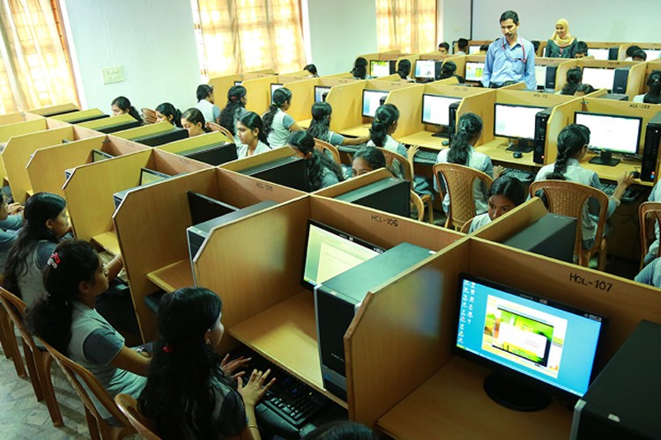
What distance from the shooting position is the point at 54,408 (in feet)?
8.03

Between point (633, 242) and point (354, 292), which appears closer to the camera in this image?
point (354, 292)

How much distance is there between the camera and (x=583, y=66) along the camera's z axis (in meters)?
6.28

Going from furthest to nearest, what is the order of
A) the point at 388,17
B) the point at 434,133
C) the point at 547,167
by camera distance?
the point at 388,17, the point at 434,133, the point at 547,167

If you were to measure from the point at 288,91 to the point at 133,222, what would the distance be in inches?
111

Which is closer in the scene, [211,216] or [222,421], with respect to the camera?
[222,421]

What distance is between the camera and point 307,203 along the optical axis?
2.17 meters

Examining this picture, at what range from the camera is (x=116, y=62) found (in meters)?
6.30

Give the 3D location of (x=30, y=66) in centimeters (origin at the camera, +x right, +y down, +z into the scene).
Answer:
(-328, -168, 589)

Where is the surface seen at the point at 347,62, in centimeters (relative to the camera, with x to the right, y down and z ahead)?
(29, -261, 896)

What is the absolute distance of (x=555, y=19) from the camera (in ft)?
32.5

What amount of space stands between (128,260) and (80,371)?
33.4 inches

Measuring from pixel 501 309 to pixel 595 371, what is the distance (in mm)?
278

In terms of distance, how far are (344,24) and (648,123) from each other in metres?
6.16

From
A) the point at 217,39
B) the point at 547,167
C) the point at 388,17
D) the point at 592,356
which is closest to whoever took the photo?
the point at 592,356

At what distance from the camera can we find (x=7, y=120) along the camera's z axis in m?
4.72

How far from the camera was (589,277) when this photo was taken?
1426 mm

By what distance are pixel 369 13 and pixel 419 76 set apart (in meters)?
1.93

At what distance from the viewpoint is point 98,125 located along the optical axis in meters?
4.07

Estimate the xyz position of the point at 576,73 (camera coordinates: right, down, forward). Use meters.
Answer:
(2.39, -1.42, 5.23)

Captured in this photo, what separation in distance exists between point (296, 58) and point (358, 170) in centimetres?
598

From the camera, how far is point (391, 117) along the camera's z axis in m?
3.90

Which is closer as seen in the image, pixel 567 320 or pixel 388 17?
pixel 567 320
